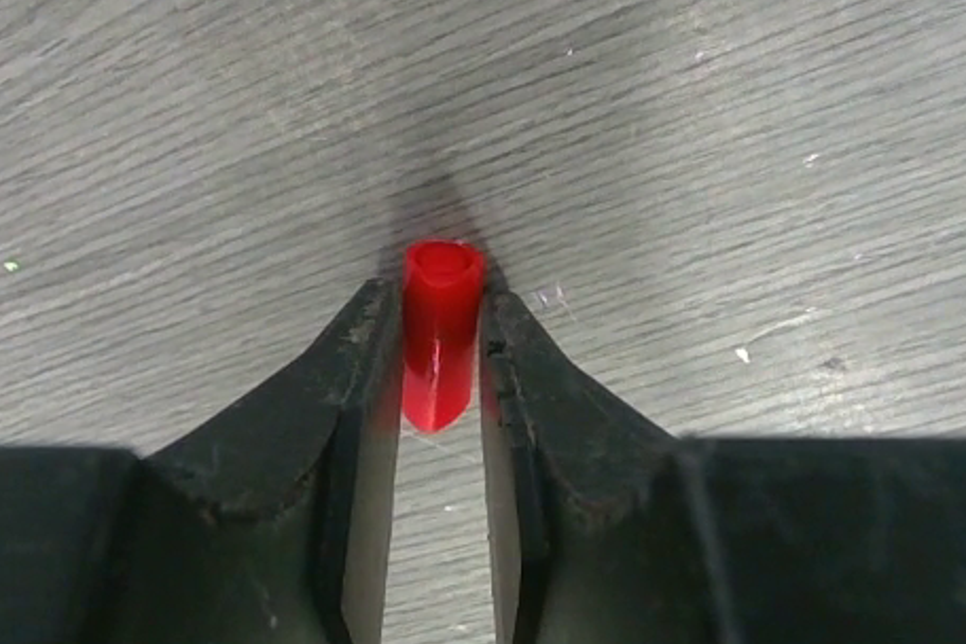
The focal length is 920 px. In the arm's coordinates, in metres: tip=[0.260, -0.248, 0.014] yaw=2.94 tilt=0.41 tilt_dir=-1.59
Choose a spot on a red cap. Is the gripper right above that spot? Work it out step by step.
Red cap: at (443, 263)
Spot straight below the gripper: (437, 299)
Offset right in the picture ≈ 0.002 m
Offset up in the picture ≈ 0.011 m
Picture right, in the arm's axes = (cos(yaw), sin(yaw)) = (cos(2.94), sin(2.94)) = (-0.980, 0.200)
Picture up, in the arm's axes = (-sin(yaw), cos(yaw)) = (-0.200, -0.980)
Move = offset right × picture right + offset up × picture up = 0.002 × (-0.980, 0.200) + 0.011 × (-0.200, -0.980) = (-0.004, -0.010) m
Goal = tip + move = (0.260, -0.248) + (-0.004, -0.010) = (0.256, -0.258) m
Length of the move = √((-0.004)² + (-0.010)²) = 0.011 m
Lined up (within 0.02 m)? 0.011 < 0.02, so yes
